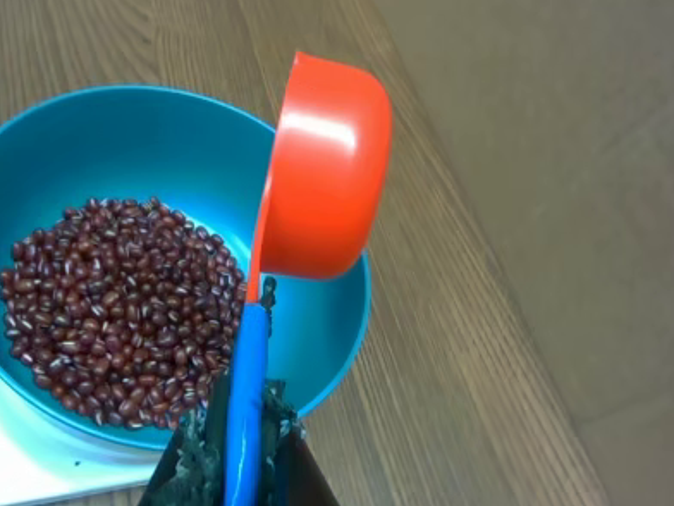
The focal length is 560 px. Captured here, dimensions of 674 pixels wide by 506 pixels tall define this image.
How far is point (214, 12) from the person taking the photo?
480 mm

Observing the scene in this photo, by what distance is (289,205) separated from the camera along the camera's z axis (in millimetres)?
123

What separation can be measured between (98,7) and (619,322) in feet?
1.429

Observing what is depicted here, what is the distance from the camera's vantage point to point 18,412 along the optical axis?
0.218m

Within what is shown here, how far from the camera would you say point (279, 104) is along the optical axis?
0.449 m

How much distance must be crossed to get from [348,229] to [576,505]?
1.039 ft

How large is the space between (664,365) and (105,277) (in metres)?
0.315

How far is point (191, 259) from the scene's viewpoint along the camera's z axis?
0.275m

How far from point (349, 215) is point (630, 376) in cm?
30.9

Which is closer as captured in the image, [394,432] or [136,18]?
[394,432]

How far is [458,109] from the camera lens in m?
0.502

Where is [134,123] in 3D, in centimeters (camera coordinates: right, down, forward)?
(-9.7, -6.3, 25.8)

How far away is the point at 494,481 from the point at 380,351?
9.8cm

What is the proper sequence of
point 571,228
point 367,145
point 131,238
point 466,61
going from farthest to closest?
point 466,61 > point 571,228 > point 131,238 > point 367,145

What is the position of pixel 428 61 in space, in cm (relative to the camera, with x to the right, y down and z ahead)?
(8.4, -17.9, 53.7)

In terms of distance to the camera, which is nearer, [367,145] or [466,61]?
[367,145]

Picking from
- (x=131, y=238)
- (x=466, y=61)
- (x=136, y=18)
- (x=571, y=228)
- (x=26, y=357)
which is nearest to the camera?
(x=26, y=357)

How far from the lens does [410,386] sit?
35.4cm

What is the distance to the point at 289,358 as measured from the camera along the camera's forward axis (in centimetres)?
25.6

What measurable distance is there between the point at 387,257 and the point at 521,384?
12.3 cm

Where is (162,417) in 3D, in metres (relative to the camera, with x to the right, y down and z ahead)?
(-0.073, 0.069, 0.228)

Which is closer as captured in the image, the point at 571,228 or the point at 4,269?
the point at 4,269

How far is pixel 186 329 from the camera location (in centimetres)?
25.0
